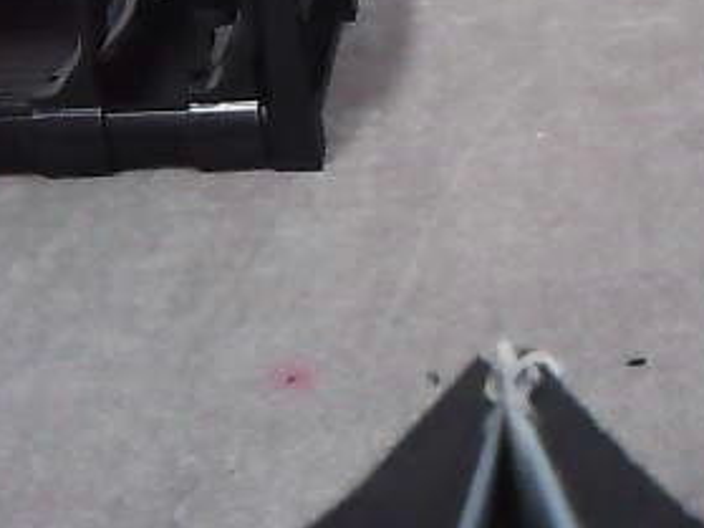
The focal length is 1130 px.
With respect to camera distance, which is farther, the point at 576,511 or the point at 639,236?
the point at 639,236

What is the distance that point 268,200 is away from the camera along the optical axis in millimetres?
368

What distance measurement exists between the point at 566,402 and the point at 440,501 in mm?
24

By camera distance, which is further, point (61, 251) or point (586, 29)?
point (586, 29)

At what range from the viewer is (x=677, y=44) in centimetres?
41.2

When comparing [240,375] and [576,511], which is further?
[240,375]

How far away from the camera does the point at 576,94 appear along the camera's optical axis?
39.4 cm

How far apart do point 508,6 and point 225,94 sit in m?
0.137

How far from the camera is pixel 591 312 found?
307mm

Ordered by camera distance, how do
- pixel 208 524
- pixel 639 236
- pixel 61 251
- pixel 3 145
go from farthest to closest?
pixel 3 145 > pixel 61 251 > pixel 639 236 > pixel 208 524

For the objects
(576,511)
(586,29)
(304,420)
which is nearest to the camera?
(576,511)

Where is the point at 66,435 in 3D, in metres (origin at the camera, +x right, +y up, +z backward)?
(-0.069, -0.042, -0.299)

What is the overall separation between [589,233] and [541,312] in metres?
0.036

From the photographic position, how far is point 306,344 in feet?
1.029

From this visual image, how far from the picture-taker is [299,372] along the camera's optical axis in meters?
0.305

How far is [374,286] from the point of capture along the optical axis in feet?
1.075

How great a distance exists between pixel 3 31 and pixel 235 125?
0.461ft

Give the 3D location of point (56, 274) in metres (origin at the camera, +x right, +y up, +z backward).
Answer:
(-0.085, -0.002, -0.352)

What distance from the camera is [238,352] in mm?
314

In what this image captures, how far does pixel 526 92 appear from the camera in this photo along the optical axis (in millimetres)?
400

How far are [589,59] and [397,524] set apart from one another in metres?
0.345

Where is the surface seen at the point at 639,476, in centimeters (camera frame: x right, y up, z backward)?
(2.5, -1.9, -9.9)

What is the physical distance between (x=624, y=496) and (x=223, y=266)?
0.844 feet
